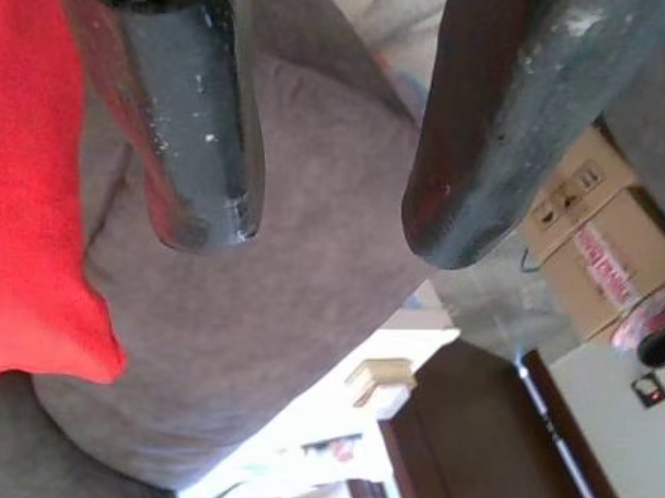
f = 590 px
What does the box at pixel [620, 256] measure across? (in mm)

219mm.

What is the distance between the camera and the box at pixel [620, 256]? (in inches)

40.3in.

